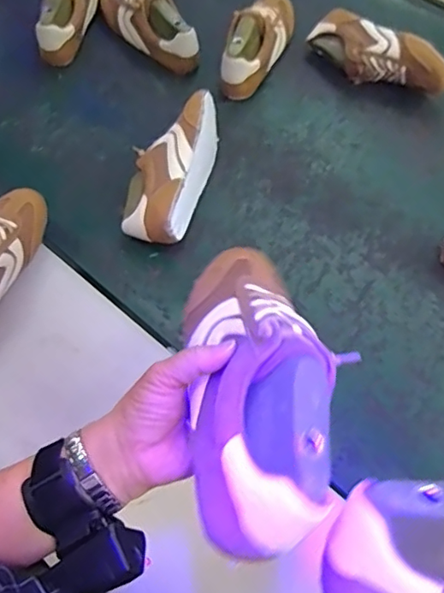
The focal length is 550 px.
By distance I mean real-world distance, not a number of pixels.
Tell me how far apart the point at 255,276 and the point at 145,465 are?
170 millimetres

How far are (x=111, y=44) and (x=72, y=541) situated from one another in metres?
0.909

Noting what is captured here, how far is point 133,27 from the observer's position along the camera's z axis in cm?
96.5

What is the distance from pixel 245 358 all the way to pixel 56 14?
2.741 ft

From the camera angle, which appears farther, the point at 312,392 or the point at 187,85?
the point at 187,85

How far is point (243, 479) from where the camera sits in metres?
0.310

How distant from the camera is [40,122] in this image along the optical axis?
915 millimetres

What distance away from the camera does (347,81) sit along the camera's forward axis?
95.4 cm

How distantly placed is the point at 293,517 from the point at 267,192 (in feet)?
2.014

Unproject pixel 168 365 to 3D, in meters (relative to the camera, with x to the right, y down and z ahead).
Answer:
(-0.036, 0.047, 0.375)

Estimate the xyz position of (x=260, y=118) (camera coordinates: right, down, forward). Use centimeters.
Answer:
(6.5, -30.2, 91.9)

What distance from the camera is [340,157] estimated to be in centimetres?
86.8

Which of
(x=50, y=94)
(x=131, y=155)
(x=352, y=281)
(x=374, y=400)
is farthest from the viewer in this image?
(x=50, y=94)

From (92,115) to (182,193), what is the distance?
0.285m

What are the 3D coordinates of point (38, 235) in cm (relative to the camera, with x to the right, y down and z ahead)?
(-24.2, -8.0, 72.5)

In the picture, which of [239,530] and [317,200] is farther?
[317,200]

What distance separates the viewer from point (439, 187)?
823mm

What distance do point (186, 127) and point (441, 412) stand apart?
512mm

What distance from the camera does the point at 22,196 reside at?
719 millimetres

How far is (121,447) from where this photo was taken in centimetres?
36.9

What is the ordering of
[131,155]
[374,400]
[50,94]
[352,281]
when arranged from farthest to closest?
1. [50,94]
2. [131,155]
3. [352,281]
4. [374,400]

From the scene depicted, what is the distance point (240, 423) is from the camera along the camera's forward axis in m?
0.338

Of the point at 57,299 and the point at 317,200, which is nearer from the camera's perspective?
the point at 57,299
